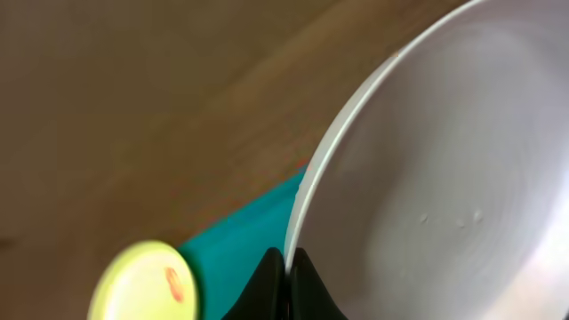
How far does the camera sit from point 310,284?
69 mm

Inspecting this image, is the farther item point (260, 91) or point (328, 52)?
point (260, 91)

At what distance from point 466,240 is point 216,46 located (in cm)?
49.5

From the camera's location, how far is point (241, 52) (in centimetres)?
52.9

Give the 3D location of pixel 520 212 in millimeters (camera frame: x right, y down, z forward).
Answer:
(97, 21, 118)

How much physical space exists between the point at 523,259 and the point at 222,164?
423 mm

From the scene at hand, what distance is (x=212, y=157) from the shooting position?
0.510 metres

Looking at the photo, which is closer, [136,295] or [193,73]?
[136,295]

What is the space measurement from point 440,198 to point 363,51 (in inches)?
15.05

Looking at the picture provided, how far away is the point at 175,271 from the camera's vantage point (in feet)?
1.363

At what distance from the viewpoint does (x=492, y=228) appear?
0.117 meters

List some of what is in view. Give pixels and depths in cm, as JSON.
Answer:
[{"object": "lime plate", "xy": [146, 284], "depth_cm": 43.2}]

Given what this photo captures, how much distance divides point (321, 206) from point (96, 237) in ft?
2.119

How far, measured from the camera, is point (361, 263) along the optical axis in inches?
4.35

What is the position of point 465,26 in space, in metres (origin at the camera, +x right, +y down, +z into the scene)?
(0.057, -0.043, 0.090)

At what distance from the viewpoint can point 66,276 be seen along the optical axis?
58.5cm

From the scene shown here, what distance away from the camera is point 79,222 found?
645mm

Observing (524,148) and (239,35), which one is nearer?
(524,148)
